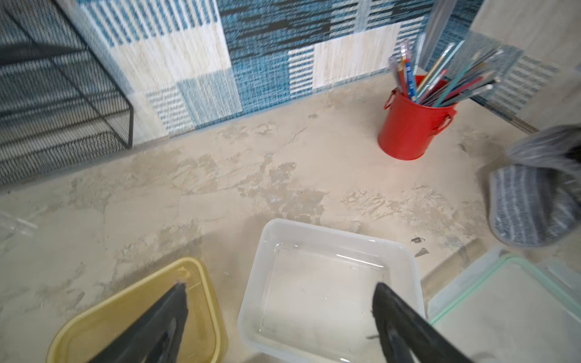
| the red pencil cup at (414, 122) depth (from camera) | 347 mm |
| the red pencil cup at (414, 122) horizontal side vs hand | Right |
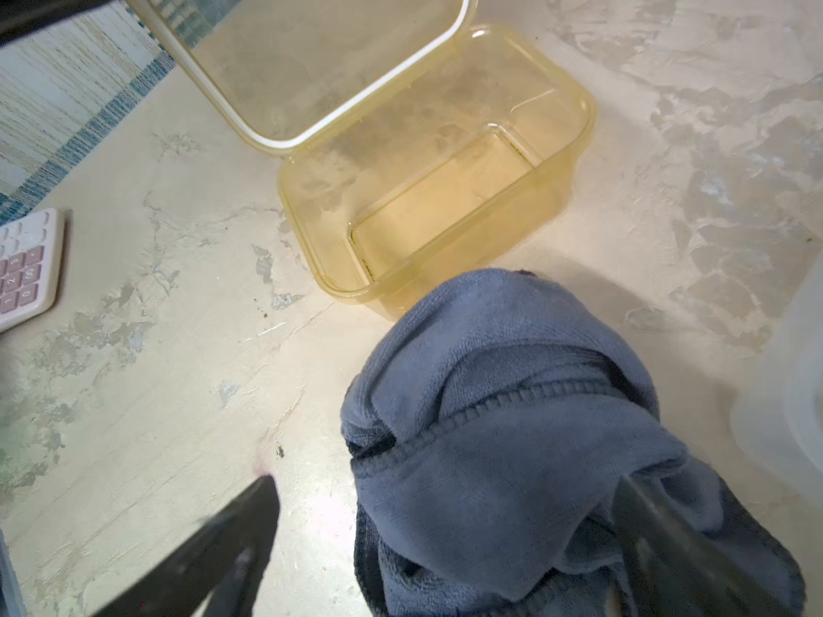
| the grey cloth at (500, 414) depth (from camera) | 128 mm |
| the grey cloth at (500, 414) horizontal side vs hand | Right |
